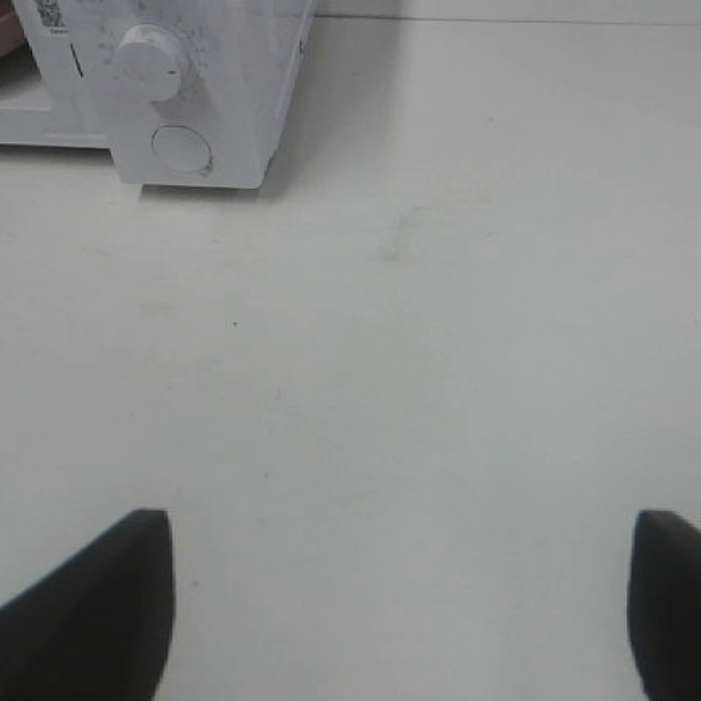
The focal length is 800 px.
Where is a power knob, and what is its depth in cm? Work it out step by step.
Pixel: (152, 60)
Opposite edges: (135, 92), (171, 32)
Apparent size = sqrt((171 - 135)**2 + (92 - 32)**2) = 70 px
Real size ~ 3.8 cm
Depth = focal length * real size / apparent size = 800 * 3.8 / 70 = 43.4 cm
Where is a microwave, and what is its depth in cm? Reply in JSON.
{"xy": [173, 84], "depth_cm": 44.2}
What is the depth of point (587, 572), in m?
0.35
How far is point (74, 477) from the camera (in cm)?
39.2
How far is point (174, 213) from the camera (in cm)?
51.4
